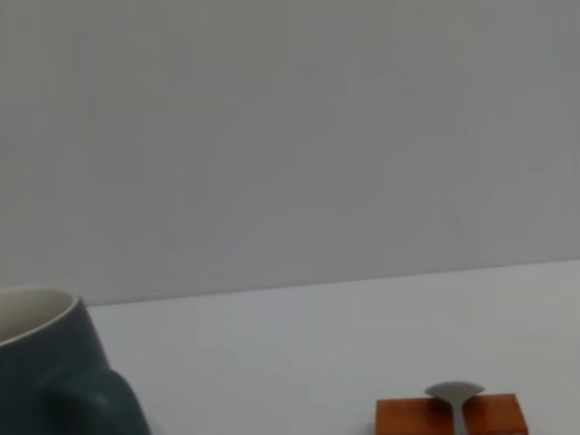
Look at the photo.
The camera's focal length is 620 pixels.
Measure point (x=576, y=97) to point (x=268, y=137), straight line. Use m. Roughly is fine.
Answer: Approximately 0.22 meters
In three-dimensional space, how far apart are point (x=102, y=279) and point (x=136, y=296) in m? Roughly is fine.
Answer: Approximately 0.03 meters
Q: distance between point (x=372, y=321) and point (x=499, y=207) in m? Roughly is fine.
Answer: Approximately 0.14 meters
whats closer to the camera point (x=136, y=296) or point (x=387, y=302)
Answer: Point (x=387, y=302)
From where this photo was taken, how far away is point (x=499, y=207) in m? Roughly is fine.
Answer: Approximately 0.47 meters
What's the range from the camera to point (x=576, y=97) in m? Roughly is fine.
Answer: Approximately 0.45 meters
